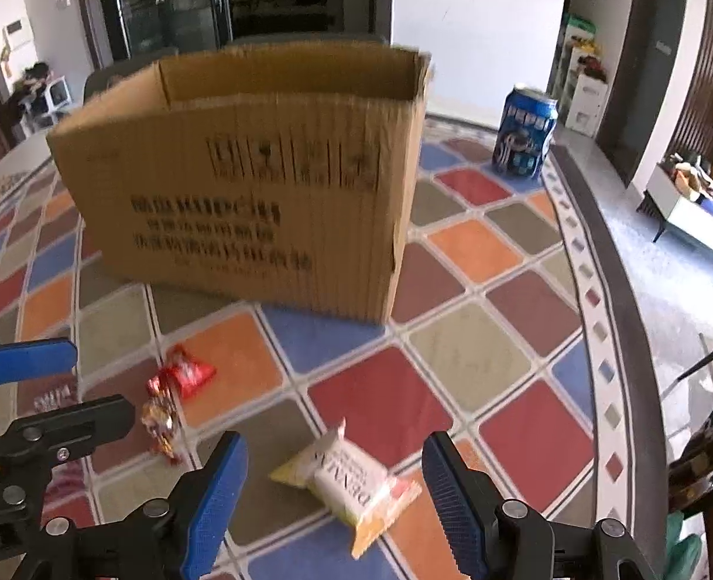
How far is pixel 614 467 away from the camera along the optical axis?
0.172 m

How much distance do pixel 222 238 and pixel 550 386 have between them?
0.230 metres

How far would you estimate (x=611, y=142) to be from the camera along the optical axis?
2.457 m

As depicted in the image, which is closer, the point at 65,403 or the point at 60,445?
the point at 60,445

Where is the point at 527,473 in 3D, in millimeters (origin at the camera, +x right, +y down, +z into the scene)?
(103, 102, 174)

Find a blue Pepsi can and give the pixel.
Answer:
(526,133)

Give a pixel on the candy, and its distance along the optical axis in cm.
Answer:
(161, 423), 17.0 cm

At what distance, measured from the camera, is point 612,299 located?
0.271m

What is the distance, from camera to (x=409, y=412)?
0.657 feet

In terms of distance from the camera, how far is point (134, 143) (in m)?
0.155

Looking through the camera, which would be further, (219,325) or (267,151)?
(219,325)

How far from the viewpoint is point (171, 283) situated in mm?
252

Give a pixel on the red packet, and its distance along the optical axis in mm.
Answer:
(187, 377), 195 mm

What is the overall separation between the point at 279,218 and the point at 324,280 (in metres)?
0.050

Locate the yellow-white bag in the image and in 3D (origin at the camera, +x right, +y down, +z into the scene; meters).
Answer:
(350, 485), at (-0.002, 0.089, 0.148)

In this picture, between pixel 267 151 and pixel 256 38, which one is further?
pixel 256 38

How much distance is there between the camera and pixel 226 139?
0.490 feet

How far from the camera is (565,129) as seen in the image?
2724 millimetres

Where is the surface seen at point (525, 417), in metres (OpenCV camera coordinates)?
(0.108, 0.076, 0.198)

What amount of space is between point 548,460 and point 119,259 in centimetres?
33.4

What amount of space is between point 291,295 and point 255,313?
1.34 inches
